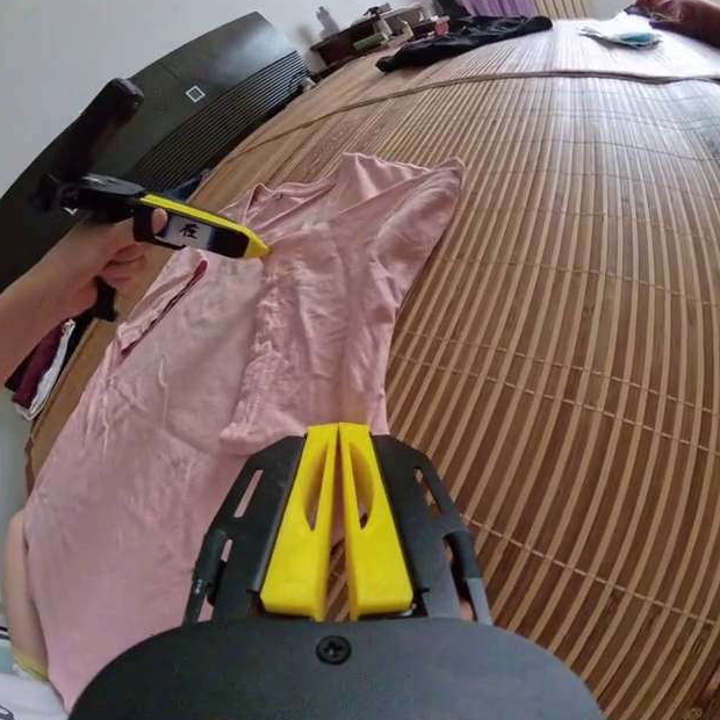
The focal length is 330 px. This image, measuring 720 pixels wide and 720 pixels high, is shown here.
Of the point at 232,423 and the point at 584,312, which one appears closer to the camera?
the point at 584,312

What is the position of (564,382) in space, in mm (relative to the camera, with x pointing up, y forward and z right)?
(-11, 176, 124)

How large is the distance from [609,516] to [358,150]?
1.909 ft

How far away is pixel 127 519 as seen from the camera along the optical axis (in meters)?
0.29

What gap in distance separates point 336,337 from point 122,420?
0.36 m

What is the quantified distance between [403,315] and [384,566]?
0.22m

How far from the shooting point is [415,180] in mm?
335

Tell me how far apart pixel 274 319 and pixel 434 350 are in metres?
0.17

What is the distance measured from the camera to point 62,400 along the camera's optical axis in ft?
2.16

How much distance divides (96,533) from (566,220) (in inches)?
24.55

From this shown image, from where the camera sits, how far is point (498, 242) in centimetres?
25.5

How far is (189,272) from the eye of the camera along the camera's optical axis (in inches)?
21.48

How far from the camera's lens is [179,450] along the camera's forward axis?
11.91 inches

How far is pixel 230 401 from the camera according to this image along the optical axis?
30.2 cm

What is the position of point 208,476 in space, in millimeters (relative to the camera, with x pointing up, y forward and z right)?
(-105, 265, -138)

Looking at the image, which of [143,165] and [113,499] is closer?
[113,499]

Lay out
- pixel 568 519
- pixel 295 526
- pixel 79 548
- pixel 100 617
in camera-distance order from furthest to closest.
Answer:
pixel 79 548 → pixel 100 617 → pixel 568 519 → pixel 295 526

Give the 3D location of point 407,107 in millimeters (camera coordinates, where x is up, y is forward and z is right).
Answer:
(480, 520, 96)

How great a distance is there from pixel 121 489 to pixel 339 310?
345mm

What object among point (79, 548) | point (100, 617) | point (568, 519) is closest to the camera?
point (568, 519)

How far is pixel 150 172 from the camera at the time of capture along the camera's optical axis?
4.061 feet

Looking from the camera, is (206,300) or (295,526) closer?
(295,526)

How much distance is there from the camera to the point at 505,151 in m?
0.32
